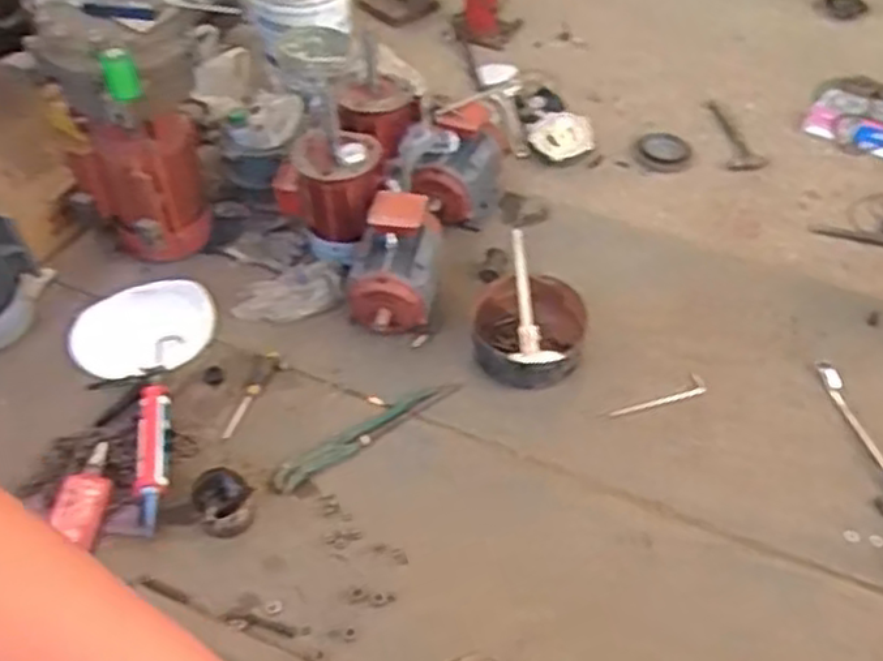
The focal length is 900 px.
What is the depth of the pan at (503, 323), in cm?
192.6
